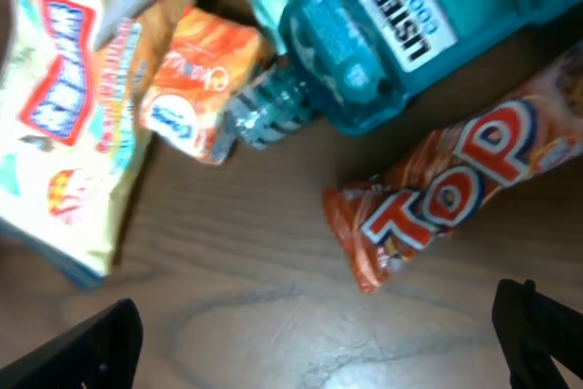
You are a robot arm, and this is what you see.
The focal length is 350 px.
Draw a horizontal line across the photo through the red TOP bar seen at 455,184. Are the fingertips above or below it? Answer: below
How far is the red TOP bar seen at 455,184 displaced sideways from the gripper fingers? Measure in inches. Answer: 2.5 inches to the right
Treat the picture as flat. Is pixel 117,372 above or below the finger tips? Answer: below
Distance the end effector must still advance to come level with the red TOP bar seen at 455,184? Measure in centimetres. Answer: 6.6 centimetres
